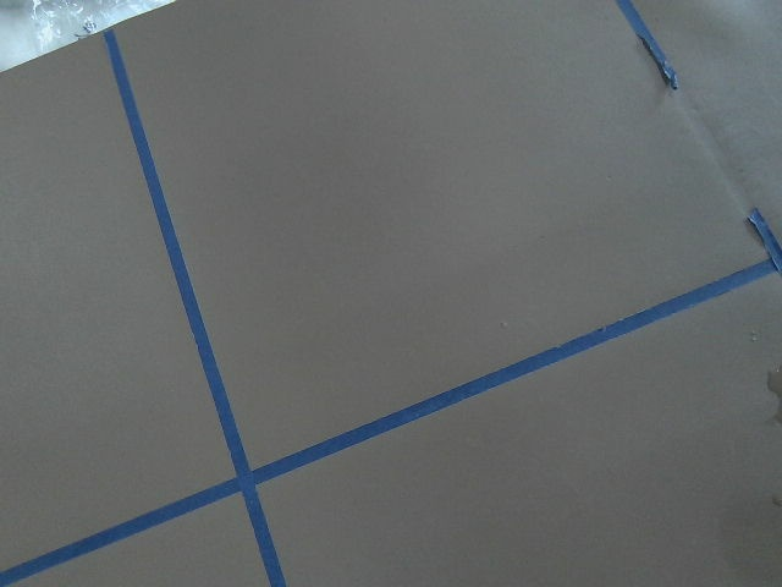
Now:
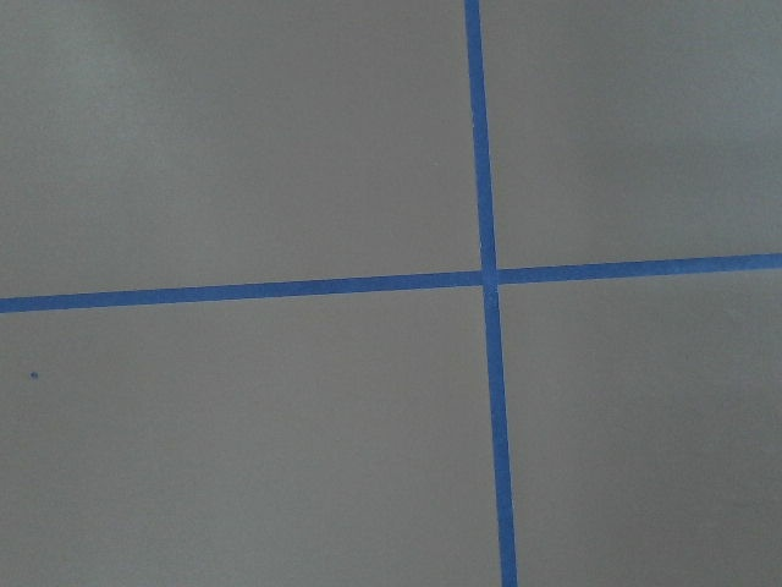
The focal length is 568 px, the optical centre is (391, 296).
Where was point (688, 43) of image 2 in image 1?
[360, 215]
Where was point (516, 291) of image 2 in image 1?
[274, 486]
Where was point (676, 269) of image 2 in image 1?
[409, 417]
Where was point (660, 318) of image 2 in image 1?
[409, 468]
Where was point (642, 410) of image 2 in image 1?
[420, 565]
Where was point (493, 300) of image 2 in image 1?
[254, 502]
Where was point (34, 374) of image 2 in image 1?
out of view
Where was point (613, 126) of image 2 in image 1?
[318, 306]
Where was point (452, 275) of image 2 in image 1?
[211, 491]
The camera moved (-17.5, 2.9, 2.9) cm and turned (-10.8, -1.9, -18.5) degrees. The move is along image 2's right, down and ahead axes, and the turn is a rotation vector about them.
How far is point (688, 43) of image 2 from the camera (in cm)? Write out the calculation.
Match in image 1: (360, 215)
Lens distortion: small
Without the rotation = (360, 215) rotated by (10.8, 1.9, 18.5) degrees = (424, 100)
Parallax in x = 424 - 688 = -264 px
Pixels from centre = 424 - 391 = 33 px
Depth = (focal length * move right - pixels from centre * move ahead) / parallax = (568 * (-17.5) - 33 * 2.9) / (-264) = (-9940 - 95.7) / (-264) = -10035.7 / (-264) = 38.0 cm
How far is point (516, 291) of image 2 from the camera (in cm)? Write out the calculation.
Match in image 1: (274, 486)
Lens distortion: small
Without the rotation = (274, 486) rotated by (10.8, 1.9, 18.5) degrees = (262, 332)
Parallax in x = 262 - 516 = -254 px
Pixels from centre = 262 - 391 = -129 px
Depth = (focal length * move right - pixels from centre * move ahead) / parallax = (568 * (-17.5) - (-129) * 2.9) / (-254) = (-9940 - (-374.1)) / (-254) = -9565.9 / (-254) = 37.7 cm
